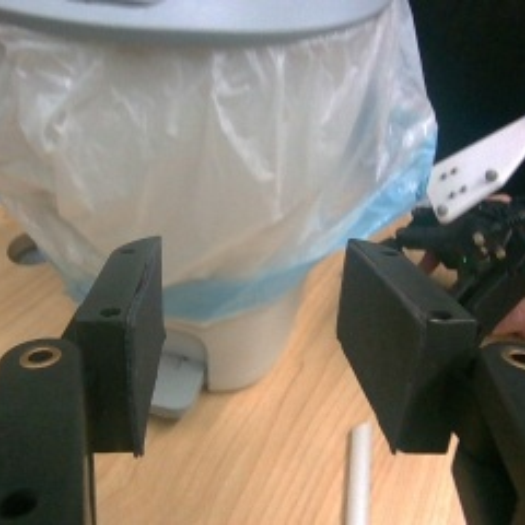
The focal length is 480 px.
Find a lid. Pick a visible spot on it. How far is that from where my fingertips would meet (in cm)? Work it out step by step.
Where the fingertips would meet: at (250, 294), depth ≈ 11.4 cm
Lid: at (250, 25), depth ≈ 15.2 cm
Forward = object depth − fingertip depth = 15.2 − 11.4 = 3.8 cm
Right of the fingertips ≈ 0.3 cm
Down from the fingertips ≈ -8.4 cm
Total distance = √(forward² + right² + down²) = √(3.8² + 0.3² + (-8.4)²) = 9.2 cm
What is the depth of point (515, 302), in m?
0.31
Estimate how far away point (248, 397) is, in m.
0.33
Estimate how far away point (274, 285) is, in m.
0.25
